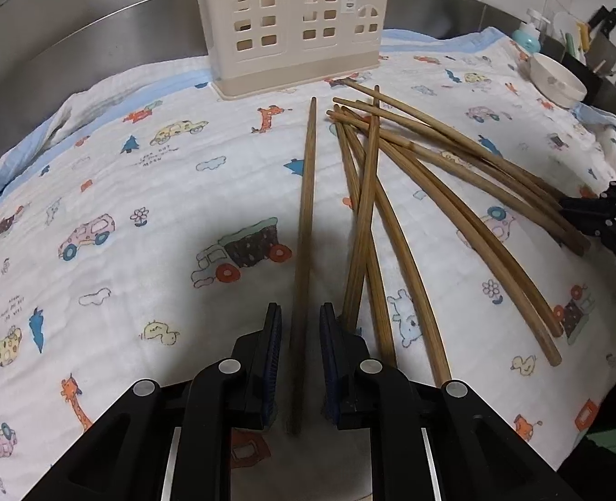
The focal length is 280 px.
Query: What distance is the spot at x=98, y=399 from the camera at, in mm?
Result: 98 millimetres from the camera.
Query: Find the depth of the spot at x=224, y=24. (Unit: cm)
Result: It's about 16 centimetres away.
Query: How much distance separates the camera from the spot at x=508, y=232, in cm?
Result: Its depth is about 15 centimetres.
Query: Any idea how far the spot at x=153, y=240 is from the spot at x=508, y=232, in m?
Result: It's about 0.22 metres.
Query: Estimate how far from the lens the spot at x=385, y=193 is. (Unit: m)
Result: It's 0.16 metres away.
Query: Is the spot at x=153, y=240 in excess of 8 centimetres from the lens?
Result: yes
